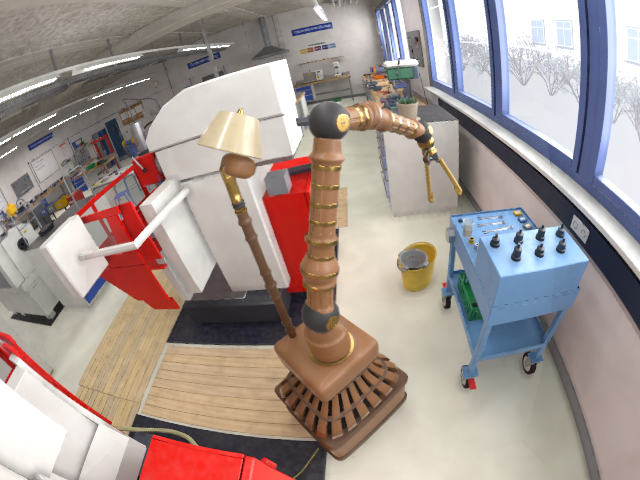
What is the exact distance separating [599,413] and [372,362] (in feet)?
4.489

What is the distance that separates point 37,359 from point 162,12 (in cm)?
578.3

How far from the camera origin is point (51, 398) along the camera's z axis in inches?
27.53

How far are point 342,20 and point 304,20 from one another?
1253 mm

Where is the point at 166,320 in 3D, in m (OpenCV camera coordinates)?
(-1.503, 0.788, 2.592)

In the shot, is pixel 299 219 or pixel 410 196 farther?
pixel 410 196

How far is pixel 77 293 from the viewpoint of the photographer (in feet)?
4.615

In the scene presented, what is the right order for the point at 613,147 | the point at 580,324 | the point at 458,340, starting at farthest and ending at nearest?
the point at 613,147 → the point at 458,340 → the point at 580,324

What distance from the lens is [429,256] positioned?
239.1 cm

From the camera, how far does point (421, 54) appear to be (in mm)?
3781

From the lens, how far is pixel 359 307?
231.2 centimetres

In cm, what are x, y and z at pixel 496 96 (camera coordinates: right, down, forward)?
(148.6, -120.8, 201.2)

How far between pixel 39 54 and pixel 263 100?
4510 mm

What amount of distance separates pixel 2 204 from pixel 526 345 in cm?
1261.8

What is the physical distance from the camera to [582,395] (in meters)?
1.095

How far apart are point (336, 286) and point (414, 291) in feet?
2.179

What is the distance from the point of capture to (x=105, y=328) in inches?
103.93

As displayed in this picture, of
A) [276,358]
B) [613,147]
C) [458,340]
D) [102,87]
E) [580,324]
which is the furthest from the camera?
[102,87]

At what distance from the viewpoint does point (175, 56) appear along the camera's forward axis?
5852 millimetres

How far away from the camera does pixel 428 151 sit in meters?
1.198

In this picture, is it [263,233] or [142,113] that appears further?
[142,113]

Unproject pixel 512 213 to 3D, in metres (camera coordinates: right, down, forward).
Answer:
(1.178, -0.162, 1.565)

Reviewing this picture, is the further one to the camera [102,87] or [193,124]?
[102,87]
